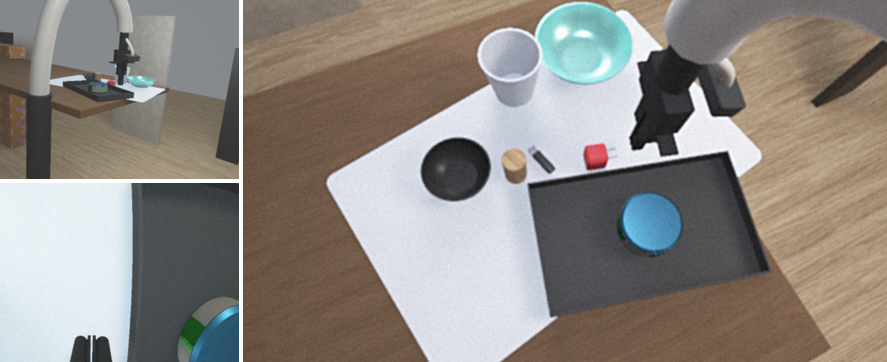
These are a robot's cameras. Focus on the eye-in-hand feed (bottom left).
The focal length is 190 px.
left/right distance from the fingertips to the tray at [196, 266]
A. 8.9 cm left B. 8.9 cm right
B.
How far does the tray at [196, 266] lie from the point of view of this shot?
A. 14.1 cm B. 20.0 cm C. 9.9 cm
A.
Going by the picture from the wrist, should the gripper shift up or shift down to point at the tray at [196, 266]?
A. down B. up
B.
